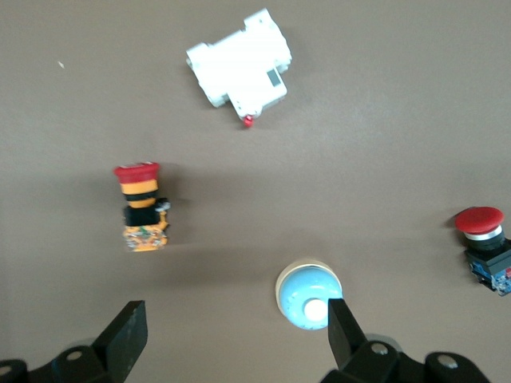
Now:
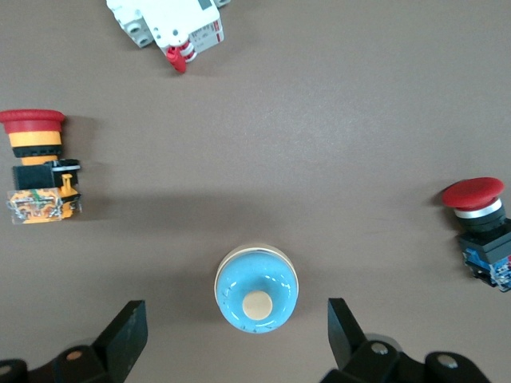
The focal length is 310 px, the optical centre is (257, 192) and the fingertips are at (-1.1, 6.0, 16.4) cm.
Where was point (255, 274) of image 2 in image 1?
[310, 285]
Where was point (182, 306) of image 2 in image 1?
[250, 309]
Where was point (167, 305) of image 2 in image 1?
[239, 309]
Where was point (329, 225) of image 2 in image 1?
[365, 244]
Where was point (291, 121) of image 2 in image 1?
[335, 164]
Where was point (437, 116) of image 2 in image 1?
[452, 157]
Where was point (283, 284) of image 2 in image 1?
[331, 291]
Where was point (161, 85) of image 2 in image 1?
[232, 137]
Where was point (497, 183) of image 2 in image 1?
[499, 214]
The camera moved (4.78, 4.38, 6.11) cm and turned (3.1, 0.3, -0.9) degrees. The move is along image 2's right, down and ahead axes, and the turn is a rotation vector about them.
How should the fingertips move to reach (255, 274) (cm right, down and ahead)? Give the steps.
In image 1: (310, 285)
Lens distortion: small
With the camera's turn undone = (310, 285) rotated by (-3.1, -0.3, 0.9) degrees = (308, 304)
Disparity in x = 308 - 255 = 53 px
Pixels from centre = 308 - 257 = 51 px
Depth = (focal length * move right - pixels from centre * move ahead) / disparity = (310 * 4.78 - 51 * 6.11) / 53 = (1481.8 - 311.61) / 53 = 1170.19 / 53 = 22.1 cm
Right of the camera = (x - centre x) * depth / focal length = (255 - 257) * 22.1 / 310 = -0.1 cm
Down from the camera = (y - centre y) * depth / focal length = (274 - 192) * 22.1 / 310 = 5.8 cm
From the fingertips = (right, down, depth) - fingertips = (-0.1, 5.8, 22.1) - (-1.1, 6.0, 16.4) = (1.0, -0.2, 5.7) cm
If I closed now, would that point be between the fingertips? no
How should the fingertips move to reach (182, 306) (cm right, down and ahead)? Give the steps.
In image 1: (250, 309)
Lens distortion: small
With the camera's turn undone = (250, 309) rotated by (-3.1, -0.3, 0.9) degrees = (246, 328)
Disparity in x = 246 - 182 = 64 px
Pixels from centre = 246 - 257 = -11 px
Depth = (focal length * move right - pixels from centre * move ahead) / disparity = (310 * 4.78 - (-11) * 6.11) / 64 = (1481.8 - (-67.21)) / 64 = 1549.01 / 64 = 24.2 cm
Right of the camera = (x - centre x) * depth / focal length = (182 - 257) * 24.2 / 310 = -5.9 cm
Down from the camera = (y - centre y) * depth / focal length = (306 - 192) * 24.2 / 310 = 8.9 cm
From the fingertips = (right, down, depth) - fingertips = (-5.9, 8.9, 24.2) - (-1.1, 6.0, 16.4) = (-4.8, 2.9, 7.8) cm
If I closed now, would that point be between the fingertips? no
